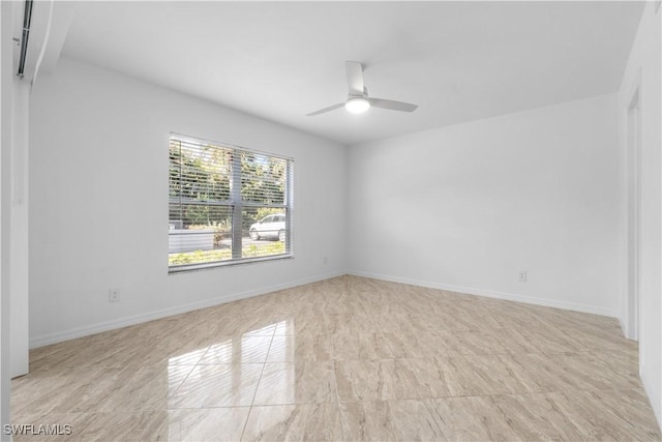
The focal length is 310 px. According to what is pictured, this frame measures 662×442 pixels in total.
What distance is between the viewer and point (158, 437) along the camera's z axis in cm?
154

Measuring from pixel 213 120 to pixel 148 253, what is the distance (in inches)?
67.1

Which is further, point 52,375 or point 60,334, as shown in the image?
point 60,334

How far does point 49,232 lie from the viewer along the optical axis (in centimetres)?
261

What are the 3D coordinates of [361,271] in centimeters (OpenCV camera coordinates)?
(55, 92, 572)

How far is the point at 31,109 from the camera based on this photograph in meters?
2.52

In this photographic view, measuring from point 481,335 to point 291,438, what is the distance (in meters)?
2.07

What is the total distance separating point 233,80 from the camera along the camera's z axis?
10.3 feet

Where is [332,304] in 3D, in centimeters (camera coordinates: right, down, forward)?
(2, 104, 391)

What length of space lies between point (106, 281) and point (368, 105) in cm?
291

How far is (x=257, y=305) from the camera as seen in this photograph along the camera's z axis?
12.6ft

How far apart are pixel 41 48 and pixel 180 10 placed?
88cm

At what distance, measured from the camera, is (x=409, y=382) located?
206cm

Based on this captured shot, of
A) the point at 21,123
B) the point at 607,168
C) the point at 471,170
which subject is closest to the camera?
the point at 21,123

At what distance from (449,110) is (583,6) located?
6.35 ft

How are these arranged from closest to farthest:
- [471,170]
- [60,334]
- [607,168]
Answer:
[60,334] → [607,168] → [471,170]

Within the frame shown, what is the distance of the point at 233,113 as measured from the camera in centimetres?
401

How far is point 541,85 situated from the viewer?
3.27 metres

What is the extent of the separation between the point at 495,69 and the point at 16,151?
12.7 ft

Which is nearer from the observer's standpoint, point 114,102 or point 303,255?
point 114,102

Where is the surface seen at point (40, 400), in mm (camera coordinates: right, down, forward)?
(-1691, 1043, 1834)

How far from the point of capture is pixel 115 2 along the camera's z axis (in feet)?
6.71

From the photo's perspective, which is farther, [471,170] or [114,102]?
[471,170]
